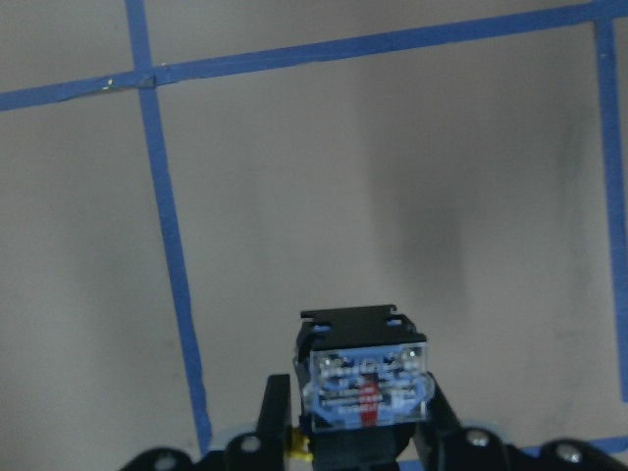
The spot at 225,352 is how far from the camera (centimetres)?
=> Somewhere near 26.1 cm.
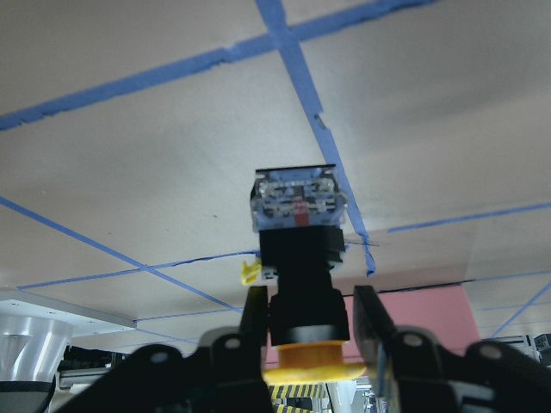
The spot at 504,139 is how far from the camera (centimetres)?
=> Somewhere near 28.4 cm.
